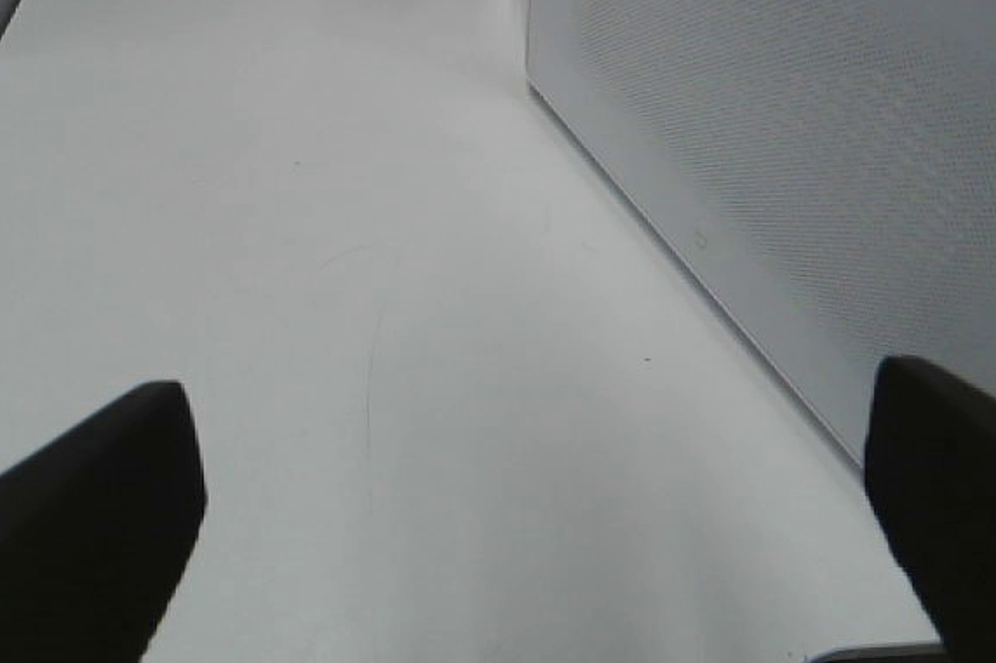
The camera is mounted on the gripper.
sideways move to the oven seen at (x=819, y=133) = 10.8 centimeters to the right.
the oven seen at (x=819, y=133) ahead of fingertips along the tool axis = 21.1 centimeters.
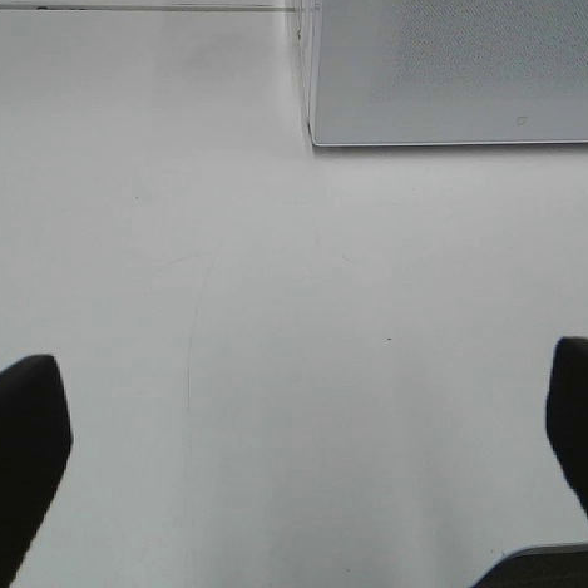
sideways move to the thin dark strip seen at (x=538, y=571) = 11.9 centimeters to the right.
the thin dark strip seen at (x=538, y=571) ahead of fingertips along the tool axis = 14.0 centimeters.
